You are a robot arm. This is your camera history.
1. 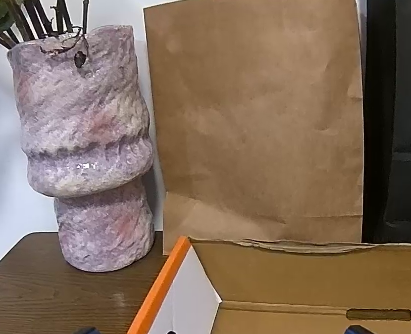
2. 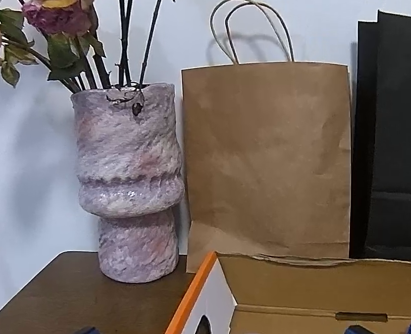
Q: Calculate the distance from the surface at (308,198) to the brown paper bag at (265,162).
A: approx. 6.5 centimeters
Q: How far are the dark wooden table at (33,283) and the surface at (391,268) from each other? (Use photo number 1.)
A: approx. 35.0 centimeters
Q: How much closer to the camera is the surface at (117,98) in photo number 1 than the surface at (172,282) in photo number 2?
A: 12.3 centimeters
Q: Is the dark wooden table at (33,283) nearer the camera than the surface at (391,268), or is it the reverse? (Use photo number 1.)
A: the surface at (391,268)
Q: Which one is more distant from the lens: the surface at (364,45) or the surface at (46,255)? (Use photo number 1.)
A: the surface at (46,255)
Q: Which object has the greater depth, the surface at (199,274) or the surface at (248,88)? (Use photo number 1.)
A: the surface at (248,88)
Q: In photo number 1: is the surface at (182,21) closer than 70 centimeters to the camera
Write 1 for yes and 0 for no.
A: 1
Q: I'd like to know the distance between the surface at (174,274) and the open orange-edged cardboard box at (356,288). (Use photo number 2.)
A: approx. 23.3 centimeters
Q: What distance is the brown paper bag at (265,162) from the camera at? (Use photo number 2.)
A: approx. 44.0 centimeters
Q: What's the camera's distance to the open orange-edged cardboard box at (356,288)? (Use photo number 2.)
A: approx. 34.9 centimeters
